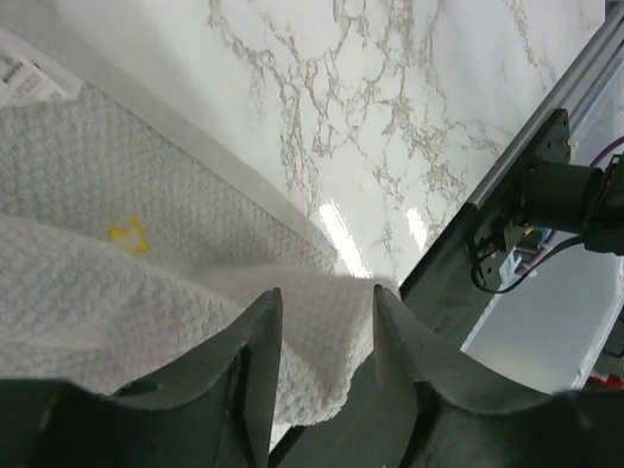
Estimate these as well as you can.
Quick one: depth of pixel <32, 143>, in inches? Pixel <32, 143> is at a depth of 6.7 inches.
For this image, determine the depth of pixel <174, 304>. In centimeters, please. Pixel <174, 304> appears at a camera distance of 17.6 centimeters.
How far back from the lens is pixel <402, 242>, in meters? Measured from the camera, pixel <402, 242> is 0.339 meters away.
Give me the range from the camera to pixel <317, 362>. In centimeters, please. The estimated depth of pixel <317, 362> from the camera is 18.0 centimeters.
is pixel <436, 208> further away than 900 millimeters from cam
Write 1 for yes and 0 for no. 0
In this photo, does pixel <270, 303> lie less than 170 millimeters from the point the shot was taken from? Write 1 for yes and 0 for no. 1
